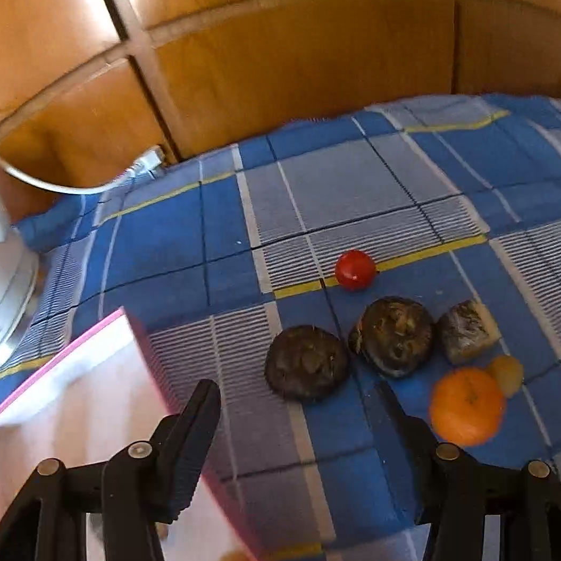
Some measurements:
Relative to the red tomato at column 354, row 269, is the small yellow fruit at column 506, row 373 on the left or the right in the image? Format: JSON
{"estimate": "right"}
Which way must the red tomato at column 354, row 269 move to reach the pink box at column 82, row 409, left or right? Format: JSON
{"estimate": "left"}
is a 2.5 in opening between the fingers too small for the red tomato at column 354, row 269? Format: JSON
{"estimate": false}
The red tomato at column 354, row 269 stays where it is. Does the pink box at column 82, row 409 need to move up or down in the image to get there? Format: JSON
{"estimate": "up"}
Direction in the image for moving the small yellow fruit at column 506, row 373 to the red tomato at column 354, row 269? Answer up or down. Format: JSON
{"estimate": "up"}
